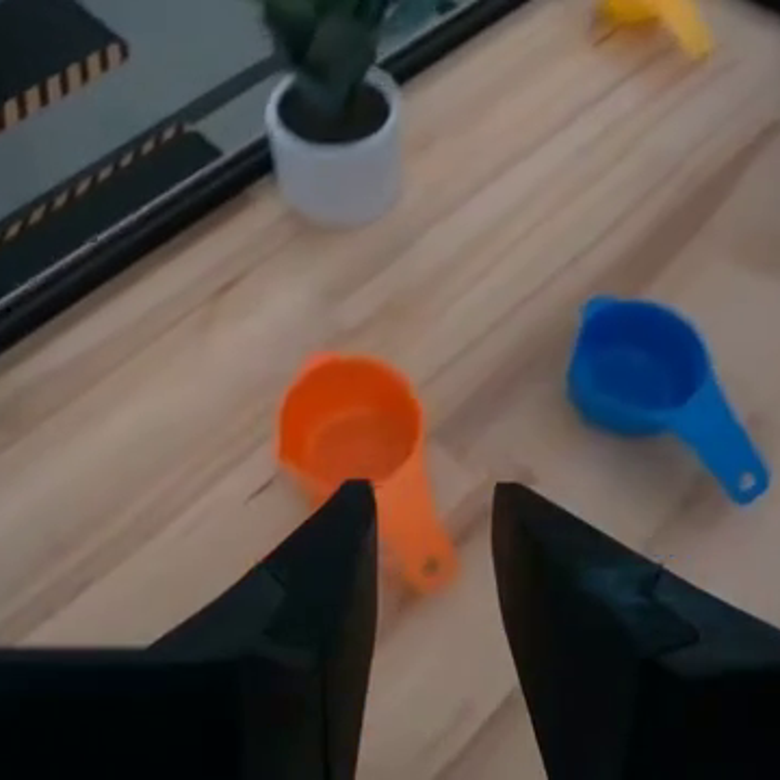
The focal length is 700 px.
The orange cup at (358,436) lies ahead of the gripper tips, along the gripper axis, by 11.7 in.
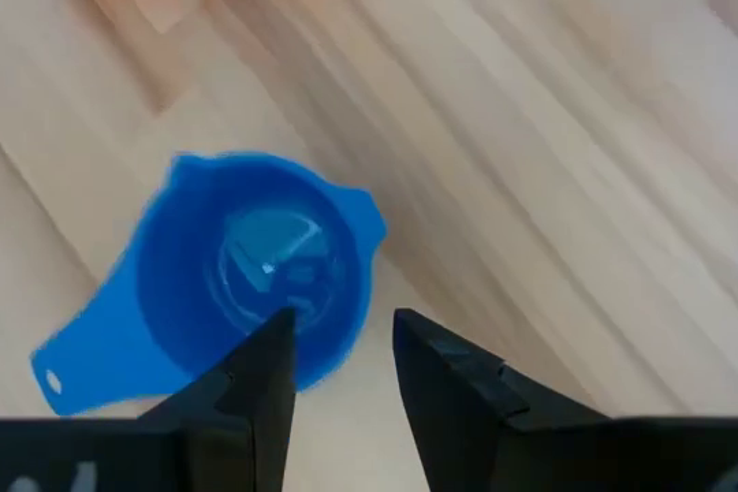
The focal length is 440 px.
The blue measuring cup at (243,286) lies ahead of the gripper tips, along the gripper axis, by 2.8 in.
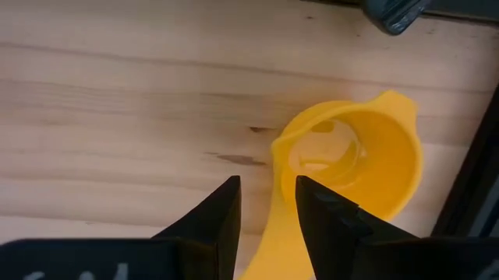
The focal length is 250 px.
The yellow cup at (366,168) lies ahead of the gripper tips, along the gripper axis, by 1.3 in.
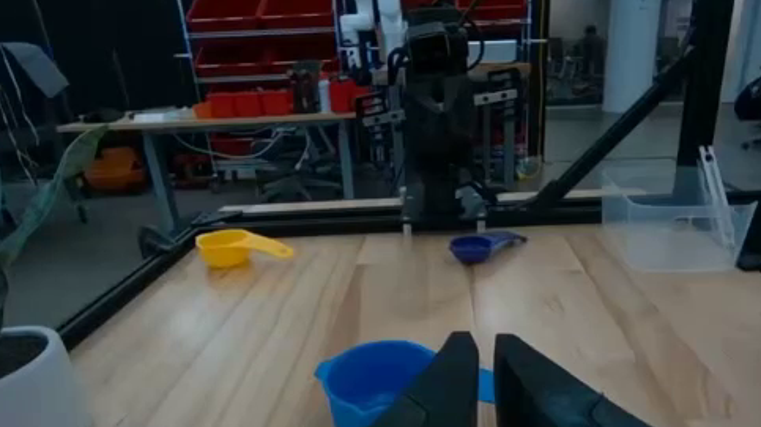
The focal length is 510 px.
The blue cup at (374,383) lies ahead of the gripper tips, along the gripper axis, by 9.2 in.
